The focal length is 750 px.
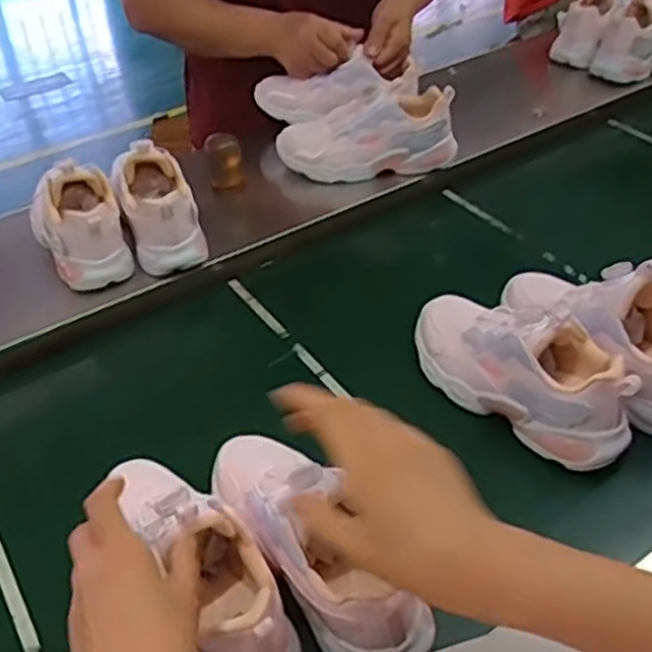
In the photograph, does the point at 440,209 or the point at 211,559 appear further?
the point at 440,209

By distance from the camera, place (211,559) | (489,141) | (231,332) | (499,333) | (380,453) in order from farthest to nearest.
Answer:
(489,141)
(231,332)
(499,333)
(211,559)
(380,453)

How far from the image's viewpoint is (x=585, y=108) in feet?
3.704

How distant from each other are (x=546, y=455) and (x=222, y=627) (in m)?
0.322

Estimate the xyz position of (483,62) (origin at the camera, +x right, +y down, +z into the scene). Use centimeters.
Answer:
(38.8, -64.8, 183.3)

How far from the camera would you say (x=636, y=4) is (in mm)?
1097

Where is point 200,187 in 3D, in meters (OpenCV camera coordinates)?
(-0.155, -0.172, 0.921)

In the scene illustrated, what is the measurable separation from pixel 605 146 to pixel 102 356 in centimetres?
79.0

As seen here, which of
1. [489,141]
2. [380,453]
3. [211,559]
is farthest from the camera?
[489,141]

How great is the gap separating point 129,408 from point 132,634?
15.11 inches

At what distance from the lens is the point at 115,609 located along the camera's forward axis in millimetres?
388

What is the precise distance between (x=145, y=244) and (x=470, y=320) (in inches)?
13.67

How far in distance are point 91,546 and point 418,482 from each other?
0.186m

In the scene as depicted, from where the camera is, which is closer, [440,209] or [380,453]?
[380,453]

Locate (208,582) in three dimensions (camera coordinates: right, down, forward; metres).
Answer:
(-0.083, 0.181, 0.531)

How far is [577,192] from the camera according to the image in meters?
1.171

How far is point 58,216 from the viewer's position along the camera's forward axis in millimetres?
756

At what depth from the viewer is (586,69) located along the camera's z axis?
1139 millimetres

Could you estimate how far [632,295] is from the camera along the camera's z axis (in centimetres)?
63.3

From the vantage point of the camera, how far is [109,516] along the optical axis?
429 mm

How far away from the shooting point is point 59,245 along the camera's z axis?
76.3 cm

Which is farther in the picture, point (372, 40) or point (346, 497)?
point (372, 40)

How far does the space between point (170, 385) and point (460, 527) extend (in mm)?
437
